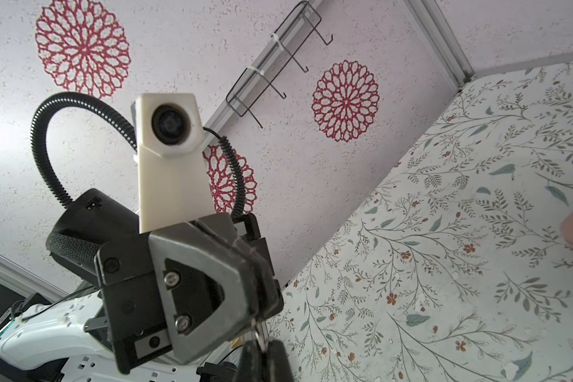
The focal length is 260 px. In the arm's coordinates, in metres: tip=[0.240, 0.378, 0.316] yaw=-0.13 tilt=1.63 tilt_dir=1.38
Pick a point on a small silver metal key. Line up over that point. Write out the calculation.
Small silver metal key: pixel (259, 337)
Spot straight below the gripper: (262, 356)
Gap right in the image ≈ 0.006 m
Gap up in the image ≈ 0.001 m
Image right, in the arm's axes = (cos(yaw), sin(yaw)) = (cos(-0.13), sin(-0.13)) = (0.992, -0.130)
Image up, in the arm's axes = (-sin(yaw), cos(yaw)) = (0.130, 0.992)
Move = gap right · image right + gap up · image up = 0.006 · (0.992, -0.130) + 0.001 · (0.130, 0.992) = (0.006, 0.000) m
Target = tip + move = (0.240, 0.378) + (0.006, 0.000) = (0.246, 0.378) m
Distance to move = √(0.006² + 0.000²) = 0.006 m
Lined up before the move (within 0.02 m)? 0.006 < 0.02, so yes
